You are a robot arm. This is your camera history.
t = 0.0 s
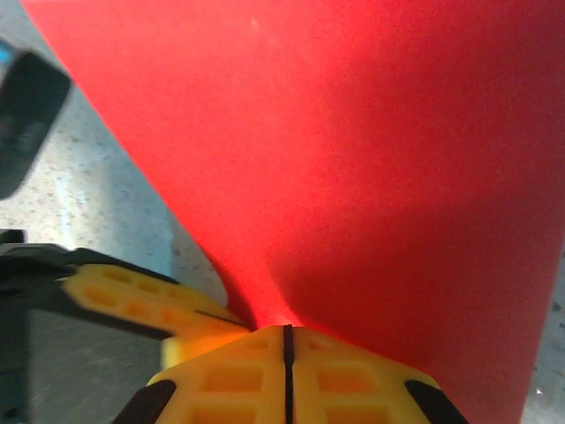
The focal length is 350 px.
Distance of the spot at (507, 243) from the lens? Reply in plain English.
The spot at (507, 243) appears at a camera distance of 7.1 centimetres.
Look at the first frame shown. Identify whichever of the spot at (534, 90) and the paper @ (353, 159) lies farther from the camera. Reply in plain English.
As for the spot at (534, 90) and the paper @ (353, 159), the farther away is the paper @ (353, 159).
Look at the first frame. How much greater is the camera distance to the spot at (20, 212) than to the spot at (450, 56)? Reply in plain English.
Measured from the camera, the spot at (20, 212) sits behind the spot at (450, 56) by 17.5 centimetres.
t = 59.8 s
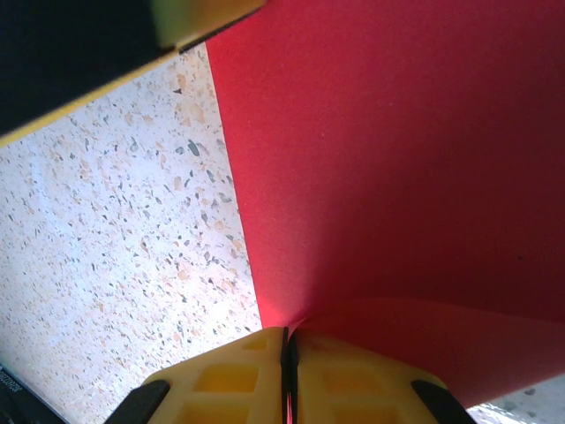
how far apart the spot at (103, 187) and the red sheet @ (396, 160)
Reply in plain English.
As the crow flies, the spot at (103, 187) to the red sheet @ (396, 160) is 11.0 centimetres.
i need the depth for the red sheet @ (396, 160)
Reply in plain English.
The camera depth at the red sheet @ (396, 160) is 7.2 centimetres.
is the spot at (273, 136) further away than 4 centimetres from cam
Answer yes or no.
yes
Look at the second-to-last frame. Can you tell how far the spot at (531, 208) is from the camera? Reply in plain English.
The distance between the camera and the spot at (531, 208) comes out to 6.7 centimetres.
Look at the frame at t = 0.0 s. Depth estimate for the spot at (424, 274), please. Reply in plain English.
The camera depth at the spot at (424, 274) is 8.3 centimetres.
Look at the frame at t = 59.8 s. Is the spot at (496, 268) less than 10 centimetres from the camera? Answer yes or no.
yes
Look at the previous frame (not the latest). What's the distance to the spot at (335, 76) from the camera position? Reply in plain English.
The spot at (335, 76) sits 8.6 centimetres from the camera.
